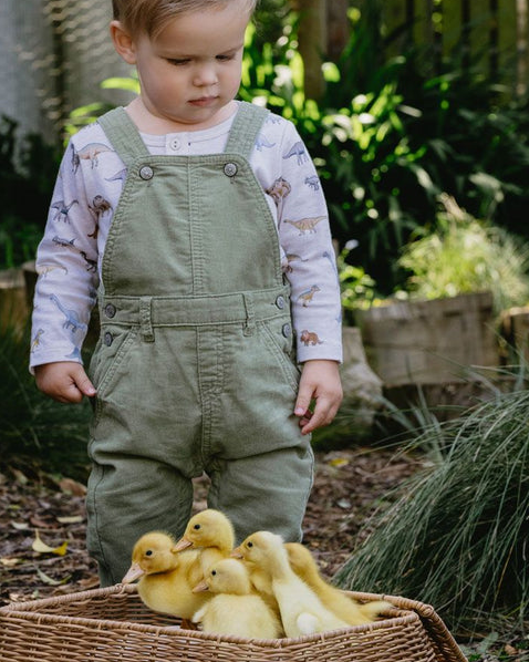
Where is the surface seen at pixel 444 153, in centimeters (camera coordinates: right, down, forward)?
(101, -99, 647)

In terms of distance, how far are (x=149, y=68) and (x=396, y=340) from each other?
123 inches

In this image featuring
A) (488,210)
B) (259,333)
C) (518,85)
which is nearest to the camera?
(259,333)

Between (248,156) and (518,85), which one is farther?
(518,85)

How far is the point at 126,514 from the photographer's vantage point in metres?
2.32

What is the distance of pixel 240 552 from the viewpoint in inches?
79.6

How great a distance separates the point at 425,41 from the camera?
747cm

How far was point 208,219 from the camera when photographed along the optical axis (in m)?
2.27

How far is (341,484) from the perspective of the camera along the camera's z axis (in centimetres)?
421

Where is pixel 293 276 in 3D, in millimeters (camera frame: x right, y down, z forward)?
(62, -115, 2443)

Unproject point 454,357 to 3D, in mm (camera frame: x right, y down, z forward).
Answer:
(854, 117, 5217)

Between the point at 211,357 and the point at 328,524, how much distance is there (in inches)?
64.1

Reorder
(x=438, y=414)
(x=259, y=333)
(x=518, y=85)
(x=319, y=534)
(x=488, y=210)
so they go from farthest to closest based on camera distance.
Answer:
(x=518, y=85) > (x=488, y=210) > (x=438, y=414) > (x=319, y=534) > (x=259, y=333)

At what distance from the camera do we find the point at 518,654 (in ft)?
8.46

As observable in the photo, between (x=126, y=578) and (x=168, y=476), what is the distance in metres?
0.32

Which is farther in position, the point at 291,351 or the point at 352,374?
the point at 352,374

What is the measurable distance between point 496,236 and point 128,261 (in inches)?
162

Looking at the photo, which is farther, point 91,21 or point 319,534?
point 91,21

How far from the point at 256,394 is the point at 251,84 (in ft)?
15.4

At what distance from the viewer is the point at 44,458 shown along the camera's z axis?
4.12 meters

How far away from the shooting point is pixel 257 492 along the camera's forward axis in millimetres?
2340

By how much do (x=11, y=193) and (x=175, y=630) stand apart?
5.98 m

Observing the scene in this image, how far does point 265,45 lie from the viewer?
676 centimetres
